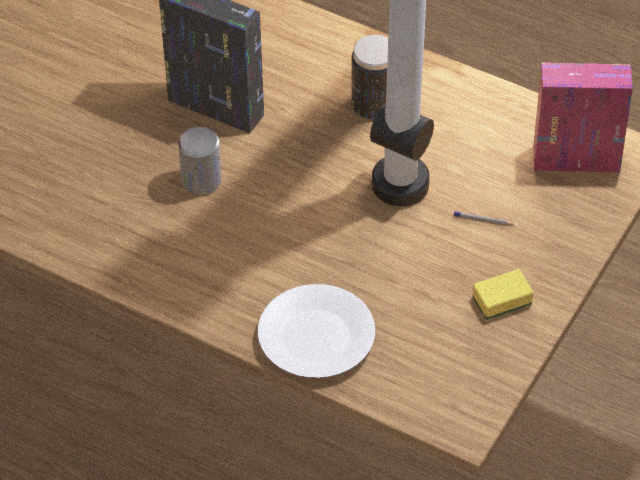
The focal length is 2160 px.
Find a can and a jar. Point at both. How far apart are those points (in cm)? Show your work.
Can: at (200, 160), depth ≈ 385.3 cm
Jar: at (369, 75), depth ≈ 395.1 cm
Difference across the image ≈ 34.3 cm
Depth difference = 395.1 - 385.3 = 9.8 cm
Straight-line distance = √(difference across the image² + depth difference²) = √(34.3² + 9.8²) = 35.7 cm
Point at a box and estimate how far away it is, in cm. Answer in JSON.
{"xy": [214, 59], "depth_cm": 392.1}
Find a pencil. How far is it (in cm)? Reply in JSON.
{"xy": [483, 218], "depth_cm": 387.9}
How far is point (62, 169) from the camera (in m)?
3.973
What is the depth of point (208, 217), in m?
3.895
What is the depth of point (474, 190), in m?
3.931
